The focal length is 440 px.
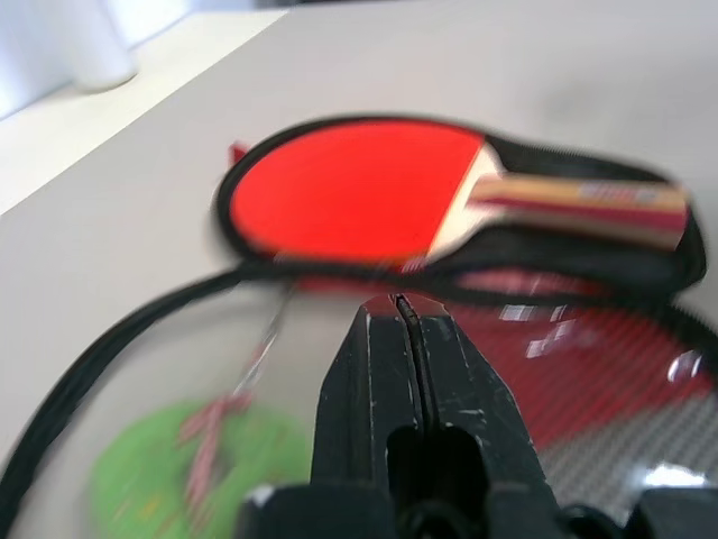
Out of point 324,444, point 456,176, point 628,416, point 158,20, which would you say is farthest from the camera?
point 158,20

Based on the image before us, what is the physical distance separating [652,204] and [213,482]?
224 mm

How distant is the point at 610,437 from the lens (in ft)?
0.504

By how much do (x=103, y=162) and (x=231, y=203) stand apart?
180 millimetres

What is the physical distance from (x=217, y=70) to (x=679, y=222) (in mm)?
494

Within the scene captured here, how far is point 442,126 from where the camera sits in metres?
0.320

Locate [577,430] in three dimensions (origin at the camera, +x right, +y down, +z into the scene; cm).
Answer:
(7.7, 5.6, 15.6)

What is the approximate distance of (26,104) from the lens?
0.562 meters

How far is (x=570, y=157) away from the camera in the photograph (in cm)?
27.1

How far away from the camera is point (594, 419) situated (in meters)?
0.158

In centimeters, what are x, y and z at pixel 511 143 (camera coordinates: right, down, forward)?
(10.1, -8.6, 29.4)

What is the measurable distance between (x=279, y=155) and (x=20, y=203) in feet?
0.718

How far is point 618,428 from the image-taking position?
156 millimetres

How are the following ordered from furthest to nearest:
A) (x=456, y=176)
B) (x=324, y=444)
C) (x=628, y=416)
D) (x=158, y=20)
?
(x=158, y=20)
(x=456, y=176)
(x=628, y=416)
(x=324, y=444)

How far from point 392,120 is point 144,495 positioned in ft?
0.940

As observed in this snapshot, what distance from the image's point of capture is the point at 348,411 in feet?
0.212

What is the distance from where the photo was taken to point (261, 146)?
33.7 cm

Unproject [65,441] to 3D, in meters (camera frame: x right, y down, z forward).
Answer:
(-0.127, 0.074, 0.191)

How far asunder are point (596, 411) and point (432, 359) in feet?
0.405

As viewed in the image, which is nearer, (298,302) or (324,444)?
(324,444)

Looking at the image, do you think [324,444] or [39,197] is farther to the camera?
[39,197]

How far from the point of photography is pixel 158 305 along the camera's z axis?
22.0 cm

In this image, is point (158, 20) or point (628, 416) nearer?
point (628, 416)
